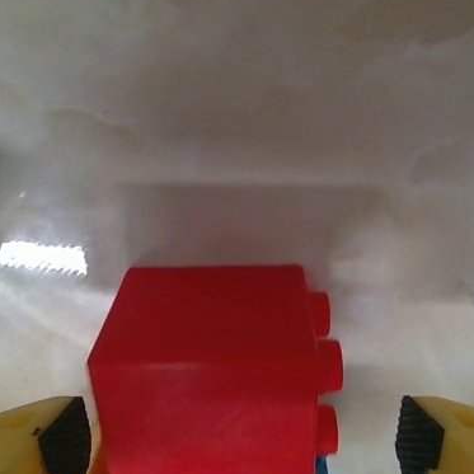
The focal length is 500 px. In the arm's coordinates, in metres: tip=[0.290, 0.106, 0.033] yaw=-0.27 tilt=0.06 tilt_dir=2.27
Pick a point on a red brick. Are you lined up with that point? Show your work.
Red brick: at (203, 367)
Where the gripper would land: (245, 421)
Offset right in the image ≈ -0.006 m
Offset up in the image ≈ 0.016 m
Image right, in the arm's axes = (cos(yaw), sin(yaw)) = (cos(-0.27), sin(-0.27)) = (0.964, -0.267)
Image up, in the arm's axes = (-sin(yaw), cos(yaw)) = (0.267, 0.964)
Move = offset right * image right + offset up * image up = -0.006 * (0.964, -0.267) + 0.016 * (0.267, 0.964) = (-0.002, 0.017) m
New position = tip + move = (0.290, 0.106) + (-0.002, 0.017) = (0.288, 0.123) m
Distance to move = sqrt((-0.002)^2 + 0.017^2) = 0.017 m
Lined up (within 0.02 m)? 0.017 < 0.02, so yes
